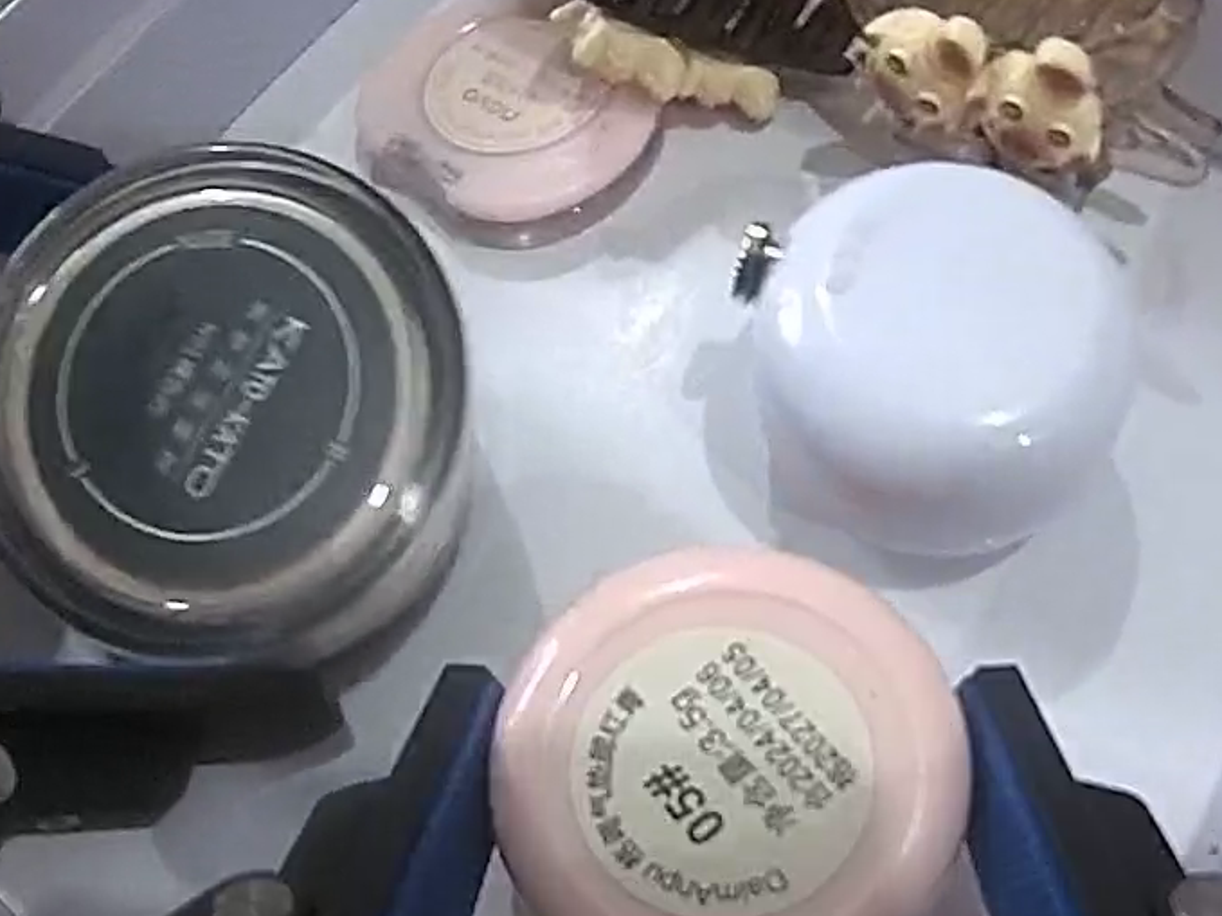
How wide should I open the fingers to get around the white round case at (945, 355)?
4.7 cm
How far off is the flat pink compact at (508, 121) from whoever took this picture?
17.5 cm
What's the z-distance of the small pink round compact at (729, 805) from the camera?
9.6 cm
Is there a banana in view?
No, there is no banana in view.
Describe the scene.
Several round cosmetic-style containers sit on a white surface, including pink ones with round labels, a glossy white one and a clear-rimmed one with a dark base. Hair accessories, two with small yellowish animal faces, lie at the top. Black and blue gripper jaws flank the pink container at the bottom.
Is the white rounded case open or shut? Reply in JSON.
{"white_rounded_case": "shut"}
